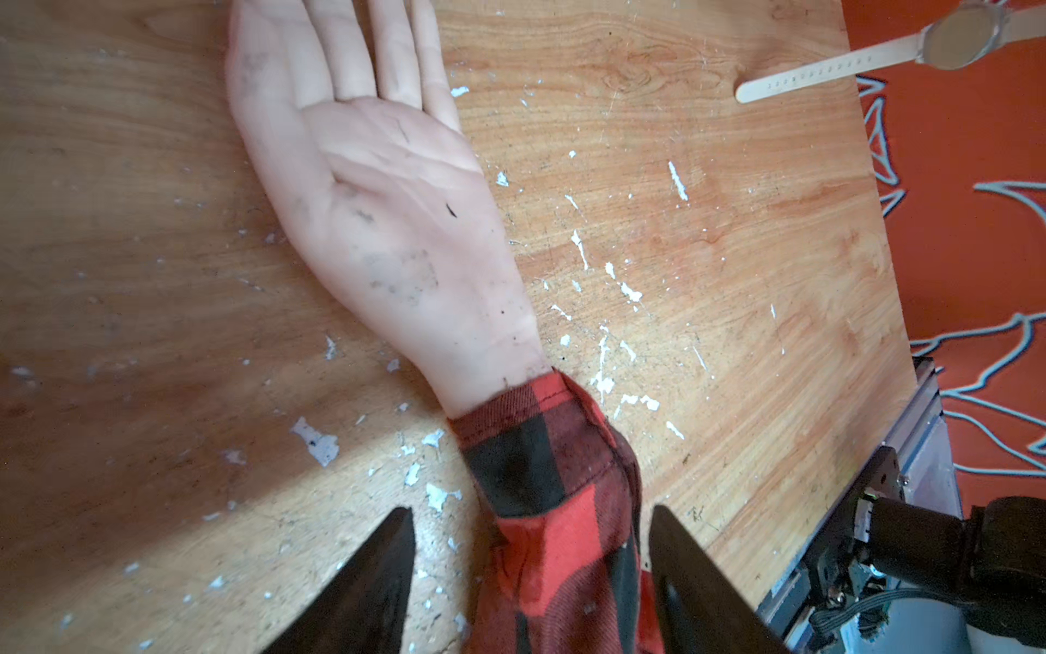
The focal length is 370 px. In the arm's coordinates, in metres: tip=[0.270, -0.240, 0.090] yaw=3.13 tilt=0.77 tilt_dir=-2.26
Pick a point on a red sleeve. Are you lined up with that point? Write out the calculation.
Red sleeve: at (553, 466)
Going straight down, the gripper lands at: (439, 456)
Offset right in the image: about 0.024 m
Offset up in the image: about 0.005 m (as if seen from straight overhead; perspective puts the point's pixel below the landing spot)
Image right, in the arm's axes = (cos(yaw), sin(yaw)) = (cos(3.13), sin(3.13)) = (-1.000, 0.012)
Image up, in the arm's axes = (-sin(yaw), cos(yaw)) = (-0.012, -1.000)
Move = offset right * image right + offset up * image up = 0.024 * (-1.000, 0.012) + 0.005 * (-0.012, -1.000) = (-0.024, -0.005) m
Goal = tip + move = (0.270, -0.240) + (-0.024, -0.005) = (0.246, -0.245) m
Distance to move = sqrt((-0.024)^2 + (-0.005)^2) = 0.025 m
Lined up (within 0.02 m)? 0.025 >= 0.02, so no
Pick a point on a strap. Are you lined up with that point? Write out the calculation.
Strap: at (775, 83)
Going straight down, the gripper lands at: (439, 456)
Offset right in the image: about 0.255 m
Offset up in the image: about 0.241 m
Image right, in the arm's axes = (cos(yaw), sin(yaw)) = (cos(3.13), sin(3.13)) = (-1.000, 0.012)
Image up, in the arm's axes = (-sin(yaw), cos(yaw)) = (-0.012, -1.000)
Move = offset right * image right + offset up * image up = 0.255 * (-1.000, 0.012) + 0.241 * (-0.012, -1.000) = (-0.258, -0.238) m
Goal = tip + move = (0.270, -0.240) + (-0.258, -0.238) = (0.012, -0.478) m
Distance to move = sqrt((-0.258)^2 + (-0.238)^2) = 0.351 m
Lined up (within 0.02 m)? 0.351 >= 0.02, so no
